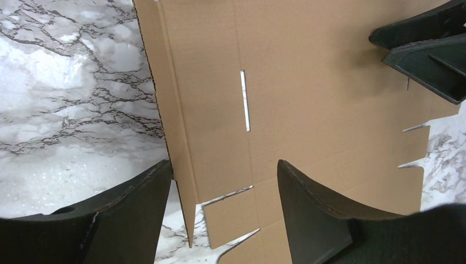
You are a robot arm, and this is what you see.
### which way to nudge the arm for the cut notch located at (242, 71), left or right
Use a full sentence.
The side of the gripper that the cut notch located at (242, 71) is on is the right.

### Distance from the end of the fingers to the box located at (327, 113), please. (Unit: centimeters) Round it. Use a full sentence.
Right now, the box located at (327, 113) is 18 cm from the gripper tips.

### Determine the axial distance between the fingertips and the cut notch located at (242, 71). (Unit: centimeters) Round it. Use a full sentence.
Measured along the approach axis, the fingertips are short of the cut notch located at (242, 71) by 10 cm.

